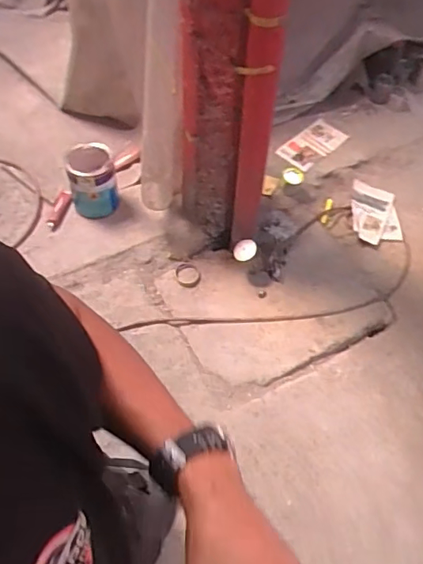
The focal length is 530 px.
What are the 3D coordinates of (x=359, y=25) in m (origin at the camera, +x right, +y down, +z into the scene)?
(0.496, -0.857, 1.812)

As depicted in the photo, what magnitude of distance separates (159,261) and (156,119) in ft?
1.373

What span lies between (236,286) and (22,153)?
77.8 cm

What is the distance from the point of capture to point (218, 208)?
158.2cm

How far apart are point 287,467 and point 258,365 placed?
0.969ft

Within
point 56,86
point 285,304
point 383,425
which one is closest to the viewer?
point 383,425

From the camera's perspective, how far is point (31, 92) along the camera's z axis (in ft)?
5.811

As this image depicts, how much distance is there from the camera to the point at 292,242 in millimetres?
1696

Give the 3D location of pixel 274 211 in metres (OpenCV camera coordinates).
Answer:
(0.212, -0.235, 1.789)

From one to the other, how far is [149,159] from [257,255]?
45.6cm

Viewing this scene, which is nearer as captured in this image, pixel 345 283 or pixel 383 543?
pixel 383 543

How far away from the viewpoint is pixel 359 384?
1567 mm

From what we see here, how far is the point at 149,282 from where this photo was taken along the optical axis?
1645 mm

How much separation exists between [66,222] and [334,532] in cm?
120.8

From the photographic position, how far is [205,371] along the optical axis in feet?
5.059

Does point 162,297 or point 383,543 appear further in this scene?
point 162,297

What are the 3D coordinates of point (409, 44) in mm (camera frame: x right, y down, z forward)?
(765, -913, 2078)

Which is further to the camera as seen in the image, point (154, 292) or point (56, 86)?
point (56, 86)

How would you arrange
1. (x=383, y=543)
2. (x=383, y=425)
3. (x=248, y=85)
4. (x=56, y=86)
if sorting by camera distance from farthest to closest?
(x=56, y=86)
(x=383, y=425)
(x=383, y=543)
(x=248, y=85)

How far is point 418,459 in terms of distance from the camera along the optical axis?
145.3 cm

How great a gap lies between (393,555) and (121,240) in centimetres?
118.0

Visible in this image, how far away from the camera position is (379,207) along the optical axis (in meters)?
1.883

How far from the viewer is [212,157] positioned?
4.658ft
